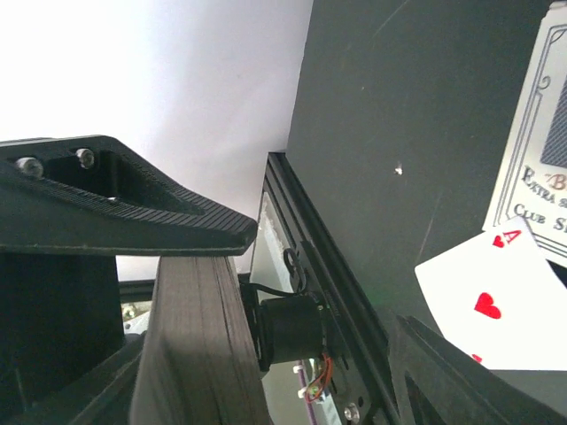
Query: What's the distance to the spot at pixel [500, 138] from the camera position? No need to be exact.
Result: 17 centimeters.
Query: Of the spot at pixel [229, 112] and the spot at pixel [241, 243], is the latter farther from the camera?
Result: No.
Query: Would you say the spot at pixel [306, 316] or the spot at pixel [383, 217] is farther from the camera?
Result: The spot at pixel [306, 316].
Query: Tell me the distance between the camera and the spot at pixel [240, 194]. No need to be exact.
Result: 62 centimeters.
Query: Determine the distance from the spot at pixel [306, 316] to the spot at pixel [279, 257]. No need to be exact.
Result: 19 centimeters.
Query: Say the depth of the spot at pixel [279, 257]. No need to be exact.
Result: 52 centimeters.
